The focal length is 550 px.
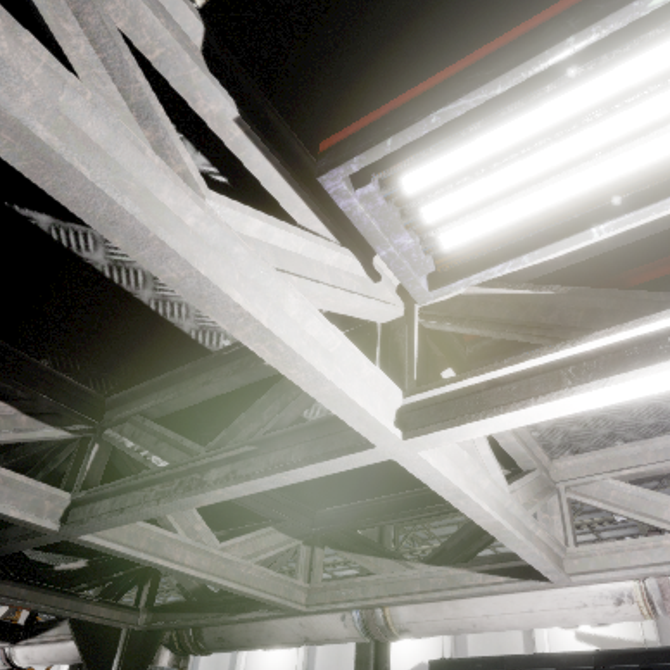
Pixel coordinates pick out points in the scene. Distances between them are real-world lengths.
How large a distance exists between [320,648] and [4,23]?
2914 cm

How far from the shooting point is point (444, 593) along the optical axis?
3460 mm

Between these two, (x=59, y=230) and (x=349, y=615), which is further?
(x=349, y=615)

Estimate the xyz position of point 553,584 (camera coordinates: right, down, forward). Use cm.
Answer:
(132, 151, 310)

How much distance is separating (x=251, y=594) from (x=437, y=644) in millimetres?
22486

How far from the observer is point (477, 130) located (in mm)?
1515

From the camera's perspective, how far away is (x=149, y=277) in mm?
2515

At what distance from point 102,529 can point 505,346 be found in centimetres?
213

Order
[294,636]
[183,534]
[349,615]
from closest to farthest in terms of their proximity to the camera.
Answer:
[183,534]
[349,615]
[294,636]

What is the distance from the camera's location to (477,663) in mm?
12110

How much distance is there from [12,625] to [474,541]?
539 cm

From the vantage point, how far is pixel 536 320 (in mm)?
1846

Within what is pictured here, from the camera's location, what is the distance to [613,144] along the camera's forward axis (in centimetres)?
147

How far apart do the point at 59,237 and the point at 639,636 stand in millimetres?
22874

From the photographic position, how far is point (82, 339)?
2.91 meters

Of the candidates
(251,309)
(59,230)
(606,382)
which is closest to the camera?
(251,309)

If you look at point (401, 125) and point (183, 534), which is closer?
point (401, 125)

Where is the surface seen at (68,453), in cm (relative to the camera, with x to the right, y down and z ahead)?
(-153, 70, 328)

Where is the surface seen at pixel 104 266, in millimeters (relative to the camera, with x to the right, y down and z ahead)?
(-969, -273, 2489)

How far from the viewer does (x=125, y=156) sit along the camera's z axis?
1266 millimetres

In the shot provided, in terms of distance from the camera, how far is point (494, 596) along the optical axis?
11.2ft

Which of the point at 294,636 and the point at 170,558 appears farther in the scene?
the point at 294,636

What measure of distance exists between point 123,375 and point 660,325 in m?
2.65
